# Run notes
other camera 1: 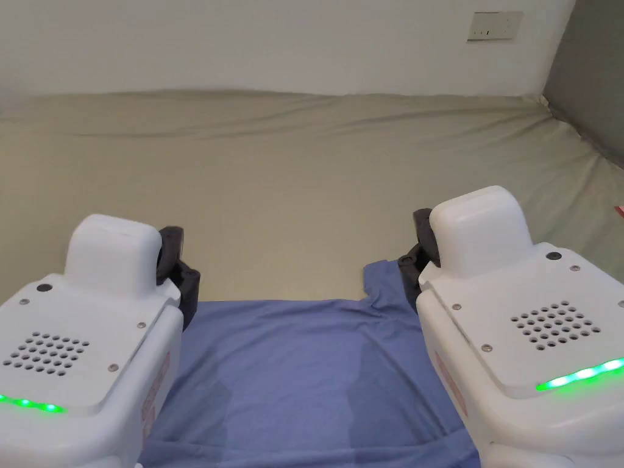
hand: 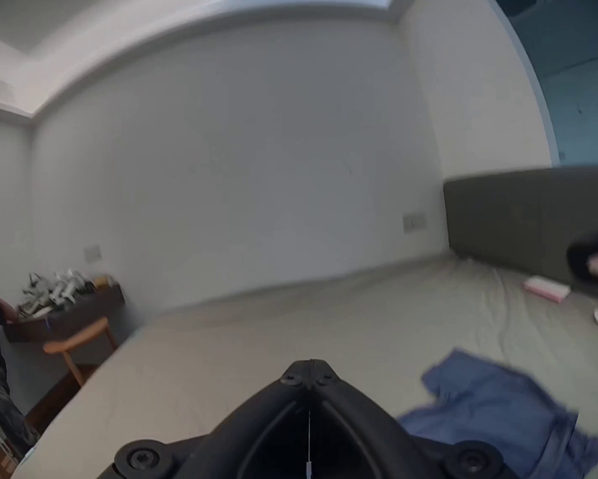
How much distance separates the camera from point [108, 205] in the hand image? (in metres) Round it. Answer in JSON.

{"result_m": 1.2}

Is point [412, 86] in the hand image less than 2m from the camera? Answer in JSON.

{"result": true}

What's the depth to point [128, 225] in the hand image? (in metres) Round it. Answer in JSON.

{"result_m": 1.2}

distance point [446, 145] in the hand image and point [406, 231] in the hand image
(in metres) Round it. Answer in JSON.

{"result_m": 0.6}

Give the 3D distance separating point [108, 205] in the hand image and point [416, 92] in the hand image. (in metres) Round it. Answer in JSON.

{"result_m": 2.2}

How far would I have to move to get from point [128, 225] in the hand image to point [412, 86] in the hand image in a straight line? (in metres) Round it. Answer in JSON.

{"result_m": 2.1}

